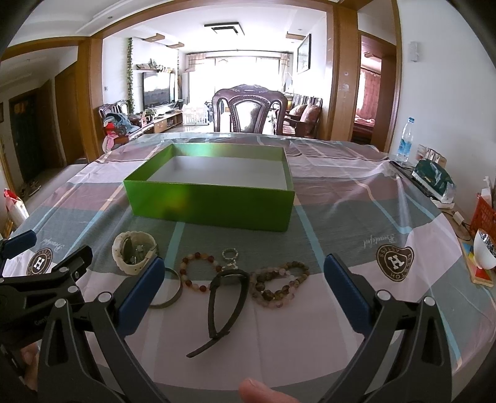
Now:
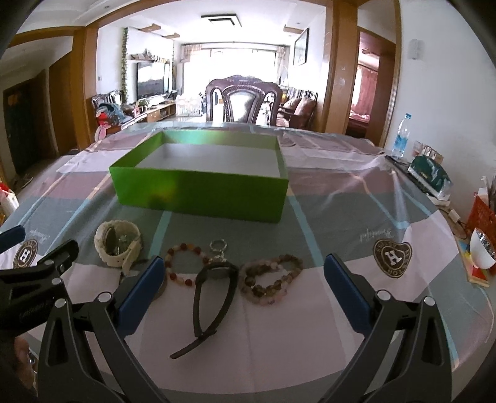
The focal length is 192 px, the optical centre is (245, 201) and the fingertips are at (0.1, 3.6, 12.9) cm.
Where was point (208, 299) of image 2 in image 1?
[221, 303]
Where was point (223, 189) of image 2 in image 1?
[234, 201]
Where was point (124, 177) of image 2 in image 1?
[138, 190]
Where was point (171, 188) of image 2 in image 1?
[183, 200]
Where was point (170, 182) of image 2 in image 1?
[182, 195]
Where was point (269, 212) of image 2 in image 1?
[276, 222]
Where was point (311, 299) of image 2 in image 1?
[316, 303]
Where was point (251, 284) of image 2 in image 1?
[261, 289]
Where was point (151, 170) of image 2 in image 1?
[164, 183]
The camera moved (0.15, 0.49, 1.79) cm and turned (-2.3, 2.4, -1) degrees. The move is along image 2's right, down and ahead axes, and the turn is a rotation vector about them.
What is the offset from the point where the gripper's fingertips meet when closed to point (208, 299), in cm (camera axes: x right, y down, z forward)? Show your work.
Match in image 1: (221, 303)
Lens distortion: too large to triangulate
Estimated depth ≈ 17.7 cm
Right of the camera ≈ -3.8 cm
Down from the camera ≈ 10.1 cm
Offset = (right, down, depth) − fingertips = (-3.8, 10.1, 17.7) − (0.1, 3.6, 12.9) = (-3.9, 6.5, 4.8) cm
Would closing now pinch that exact spot? no
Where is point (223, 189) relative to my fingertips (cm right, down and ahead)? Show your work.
Match in image 1: (234, 201)
Lens distortion: small
Without the rotation = (234, 201) rotated by (2.3, -2.4, 1) degrees = (226, 193)
Parallax in y = 193 − 189 = 4 px, too small to triangulate
Estimated depth ≈ 25.0 cm
Right of the camera = (x − centre x) × depth / focal length = (223 − 245) × 25.0 / 192 = -2.9 cm
Down from the camera = (y − centre y) × depth / focal length = (189 − 201) × 25.0 / 192 = -1.6 cm
Offset = (right, down, depth) − fingertips = (-2.9, -1.6, 25.0) − (0.1, 3.6, 12.9) = (-3.0, -5.2, 12.1) cm
Would closing now pinch that exact spot? no
